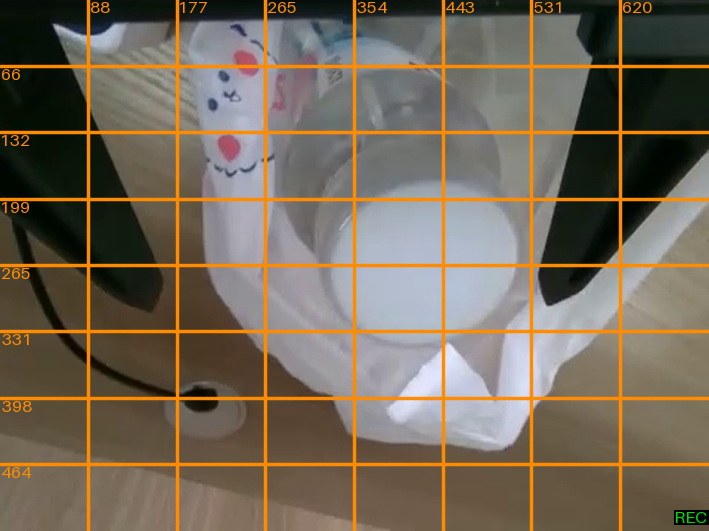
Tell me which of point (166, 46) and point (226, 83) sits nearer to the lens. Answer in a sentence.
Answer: Point (226, 83) is the nearer one.
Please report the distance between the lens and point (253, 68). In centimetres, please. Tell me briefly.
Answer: Looks like 19.8 cm.
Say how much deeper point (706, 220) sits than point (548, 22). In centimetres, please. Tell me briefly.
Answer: 7.6 cm, approximately.
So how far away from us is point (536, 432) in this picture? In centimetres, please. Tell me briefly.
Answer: Maybe 43.9 cm.
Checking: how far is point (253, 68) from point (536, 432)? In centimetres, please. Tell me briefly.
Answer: Looks like 40.0 cm.
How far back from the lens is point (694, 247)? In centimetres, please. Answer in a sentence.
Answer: It's about 33.0 cm away.
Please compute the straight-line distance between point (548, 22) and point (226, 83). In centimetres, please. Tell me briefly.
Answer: Close to 16.7 cm.
